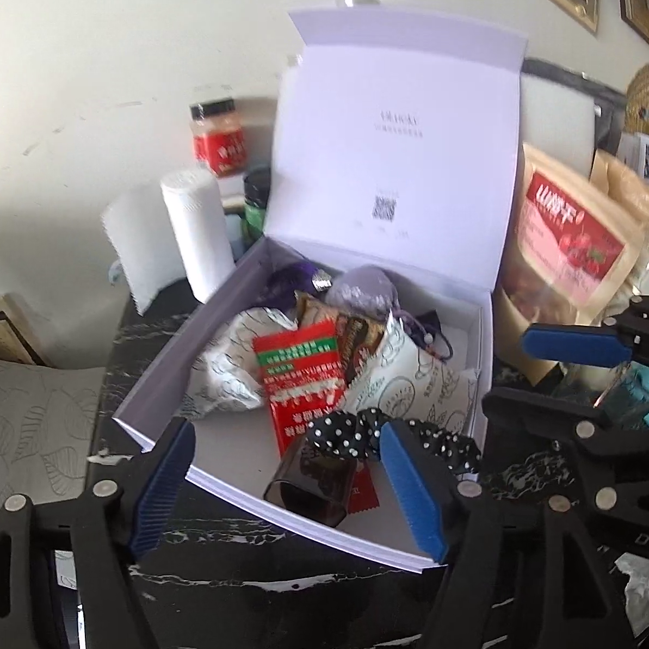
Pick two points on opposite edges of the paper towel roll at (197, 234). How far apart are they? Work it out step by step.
Physical size ≈ 5.0 cm
Edges: (176, 241), (226, 225)
Size in the image = √((226 - 176)² + (241 - 225)²) = 52 px
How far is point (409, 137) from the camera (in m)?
0.252
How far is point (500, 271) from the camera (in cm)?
26.3
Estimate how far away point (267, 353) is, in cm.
23.2
